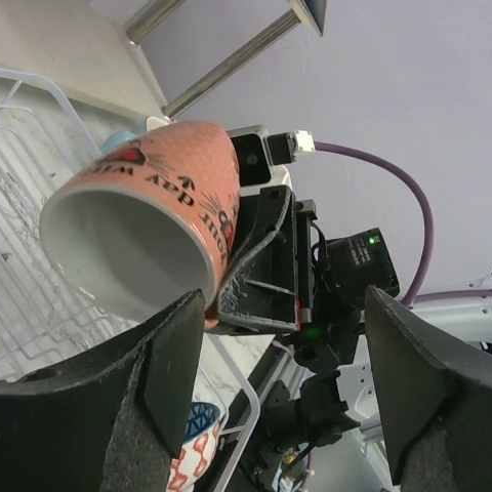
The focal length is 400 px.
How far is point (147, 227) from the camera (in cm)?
17.1
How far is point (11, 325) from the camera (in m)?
0.363
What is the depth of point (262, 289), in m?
0.236
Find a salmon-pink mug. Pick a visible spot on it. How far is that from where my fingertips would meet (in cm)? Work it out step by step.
Where the fingertips would meet: pixel (283, 297), depth ~ 14.9 cm
Salmon-pink mug: pixel (136, 231), depth ~ 17.1 cm
Ahead = object depth - fingertip depth = 17.1 - 14.9 = 2.2 cm
Right of the fingertips ~ -6.3 cm
Down from the fingertips ~ -2.6 cm
Straight-line distance = sqrt(ahead**2 + right**2 + down**2) = sqrt(2.2**2 + (-6.3)**2 + (-2.6)**2) = 7.2 cm
